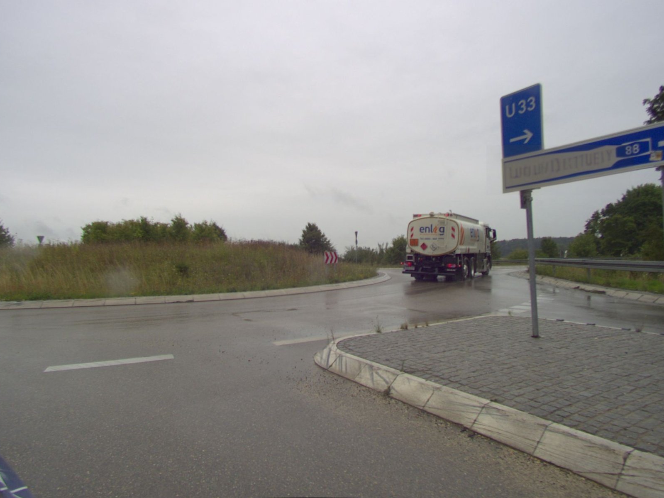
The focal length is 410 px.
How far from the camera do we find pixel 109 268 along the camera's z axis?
1497cm

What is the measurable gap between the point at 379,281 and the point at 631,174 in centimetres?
1395

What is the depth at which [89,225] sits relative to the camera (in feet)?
74.5

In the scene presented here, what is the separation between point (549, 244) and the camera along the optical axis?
215 feet

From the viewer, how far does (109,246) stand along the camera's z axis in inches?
775

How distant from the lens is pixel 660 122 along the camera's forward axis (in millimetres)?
4606

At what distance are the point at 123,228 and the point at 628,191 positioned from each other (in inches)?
845

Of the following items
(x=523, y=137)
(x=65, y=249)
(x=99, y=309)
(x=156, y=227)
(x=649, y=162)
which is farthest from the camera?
(x=156, y=227)

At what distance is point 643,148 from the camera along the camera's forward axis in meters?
4.75

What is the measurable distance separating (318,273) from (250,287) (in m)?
3.97

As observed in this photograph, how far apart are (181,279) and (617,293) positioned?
14067mm

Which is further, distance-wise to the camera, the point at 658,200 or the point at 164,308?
the point at 164,308

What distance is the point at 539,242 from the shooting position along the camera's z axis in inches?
2630

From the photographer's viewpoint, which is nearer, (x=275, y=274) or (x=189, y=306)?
(x=189, y=306)

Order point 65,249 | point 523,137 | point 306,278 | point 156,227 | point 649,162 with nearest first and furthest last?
point 649,162, point 523,137, point 306,278, point 65,249, point 156,227

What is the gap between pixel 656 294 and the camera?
11.5 metres

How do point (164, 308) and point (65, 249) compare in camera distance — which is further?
point (65, 249)

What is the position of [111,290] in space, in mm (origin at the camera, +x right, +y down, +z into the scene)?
(-7133, 1313, 13026)

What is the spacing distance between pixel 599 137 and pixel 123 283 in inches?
532

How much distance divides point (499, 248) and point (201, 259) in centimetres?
1396

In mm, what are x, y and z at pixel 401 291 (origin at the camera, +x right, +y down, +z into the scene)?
(3058, 1847, 18723)

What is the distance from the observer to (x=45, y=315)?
1023 cm

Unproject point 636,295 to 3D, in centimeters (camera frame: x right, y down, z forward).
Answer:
(849, 127, 1198)
